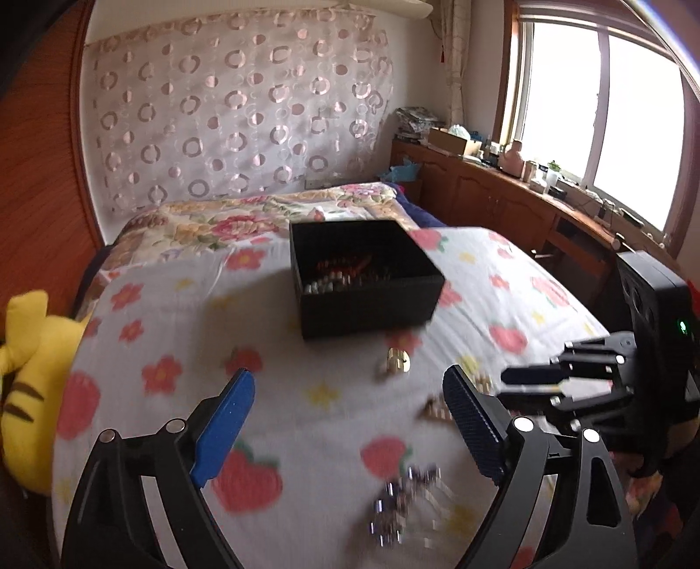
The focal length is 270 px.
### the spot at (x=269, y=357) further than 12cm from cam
Yep

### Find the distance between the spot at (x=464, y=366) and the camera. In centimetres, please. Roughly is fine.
I'd estimate 22cm.

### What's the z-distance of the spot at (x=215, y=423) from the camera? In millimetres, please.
I'd say 73mm.

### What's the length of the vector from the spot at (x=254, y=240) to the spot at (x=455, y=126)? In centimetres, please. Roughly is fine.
Approximately 156cm.

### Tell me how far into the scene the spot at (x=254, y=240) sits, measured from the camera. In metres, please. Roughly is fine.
Its depth is about 0.90m.

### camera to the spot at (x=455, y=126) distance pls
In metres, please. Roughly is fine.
I'd say 1.49m.

